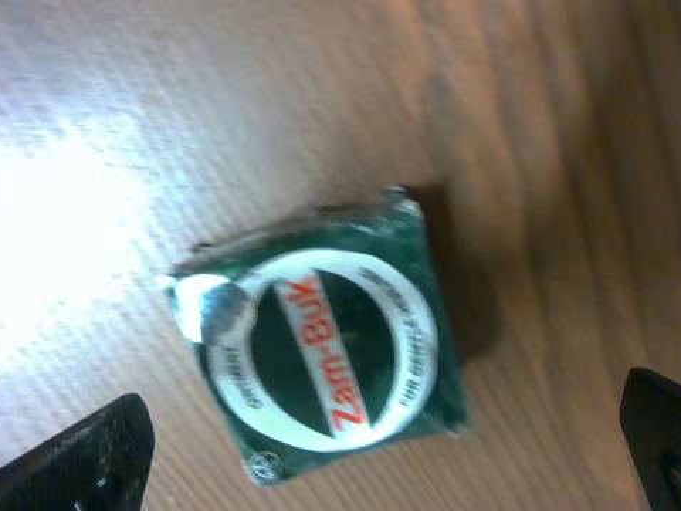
> what is distance of the spot at pixel 528,320 to the camera
I need it in inches.
Estimated at 5.5 inches.
> Depth of the spot at pixel 115,234 from the viewer? I need it in inches.
The depth is 5.1 inches.
> Between the spot at pixel 115,234 and the spot at pixel 383,70, what's the distance? I need it in inches.
Best guess: 3.4 inches.
> Is the camera more than 2.2 inches away from the spot at pixel 383,70?
yes
